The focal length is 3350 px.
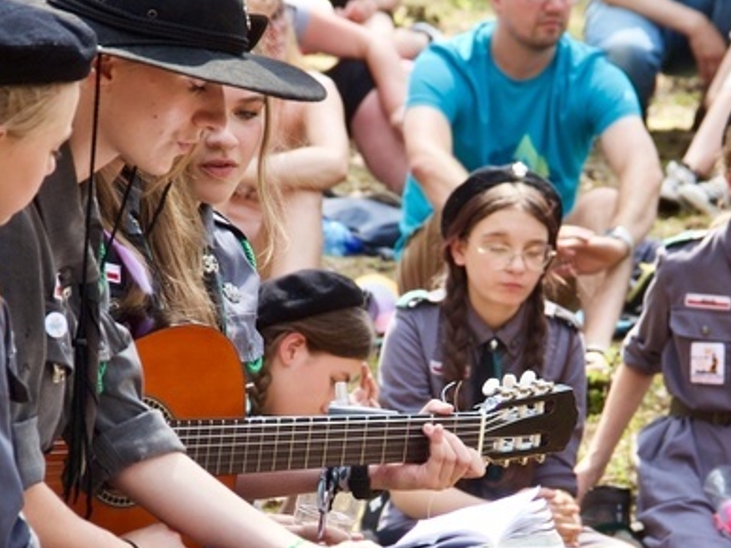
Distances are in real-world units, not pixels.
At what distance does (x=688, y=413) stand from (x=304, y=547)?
438 cm

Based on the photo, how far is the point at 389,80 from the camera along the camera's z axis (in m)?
13.8

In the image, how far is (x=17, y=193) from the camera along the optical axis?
4542 millimetres

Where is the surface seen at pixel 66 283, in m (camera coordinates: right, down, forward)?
(-0.47, 0.02, 5.31)

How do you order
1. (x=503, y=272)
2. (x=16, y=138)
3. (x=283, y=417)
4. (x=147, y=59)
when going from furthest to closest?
(x=503, y=272), (x=283, y=417), (x=147, y=59), (x=16, y=138)

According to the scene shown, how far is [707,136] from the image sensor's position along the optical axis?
14176 millimetres

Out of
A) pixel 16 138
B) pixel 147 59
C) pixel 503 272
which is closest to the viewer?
pixel 16 138

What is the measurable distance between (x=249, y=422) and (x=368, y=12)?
8.93m

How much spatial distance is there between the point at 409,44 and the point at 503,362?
6435 mm

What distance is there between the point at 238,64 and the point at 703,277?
14.6ft

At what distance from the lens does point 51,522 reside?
491 cm

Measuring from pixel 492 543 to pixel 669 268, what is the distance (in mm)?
4933

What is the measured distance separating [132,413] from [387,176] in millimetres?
8514

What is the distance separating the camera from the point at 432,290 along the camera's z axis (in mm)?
9333

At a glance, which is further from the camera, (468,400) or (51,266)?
(468,400)

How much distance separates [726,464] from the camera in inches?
380

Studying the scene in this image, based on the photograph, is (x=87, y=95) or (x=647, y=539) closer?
(x=87, y=95)

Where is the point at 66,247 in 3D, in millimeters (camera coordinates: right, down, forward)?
(-476, -42, 5365)

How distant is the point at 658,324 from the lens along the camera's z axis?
986 cm

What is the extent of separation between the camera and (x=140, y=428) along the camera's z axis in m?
5.45

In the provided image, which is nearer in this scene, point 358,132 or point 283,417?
point 283,417

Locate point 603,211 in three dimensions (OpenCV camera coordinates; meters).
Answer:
(0.87, -0.23, 12.24)

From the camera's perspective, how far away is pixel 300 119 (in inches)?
458
